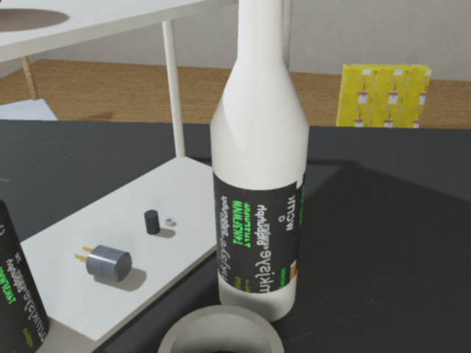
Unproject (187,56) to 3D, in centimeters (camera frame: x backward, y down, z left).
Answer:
(-359.1, -101.8, 41.0)

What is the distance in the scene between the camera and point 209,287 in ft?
1.413

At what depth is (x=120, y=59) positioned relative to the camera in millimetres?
3739

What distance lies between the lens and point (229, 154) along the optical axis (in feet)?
1.004

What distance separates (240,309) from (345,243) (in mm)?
188

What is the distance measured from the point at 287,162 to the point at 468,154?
0.475 metres

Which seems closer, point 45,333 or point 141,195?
point 45,333

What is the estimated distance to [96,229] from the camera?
502 millimetres

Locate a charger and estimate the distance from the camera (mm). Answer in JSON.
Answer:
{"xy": [107, 262], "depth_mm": 416}

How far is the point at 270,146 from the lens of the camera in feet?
0.965

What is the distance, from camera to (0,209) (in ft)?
1.012

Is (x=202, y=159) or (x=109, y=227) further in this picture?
(x=202, y=159)

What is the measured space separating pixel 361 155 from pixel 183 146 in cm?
27.6

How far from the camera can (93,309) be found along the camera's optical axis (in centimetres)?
40.0

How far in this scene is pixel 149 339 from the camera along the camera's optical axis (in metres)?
0.380

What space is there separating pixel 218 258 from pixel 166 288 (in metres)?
0.082

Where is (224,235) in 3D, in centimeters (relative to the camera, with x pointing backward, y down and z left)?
(-35.3, 5.0, 0.9)

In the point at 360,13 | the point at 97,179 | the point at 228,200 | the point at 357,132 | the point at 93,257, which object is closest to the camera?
the point at 228,200
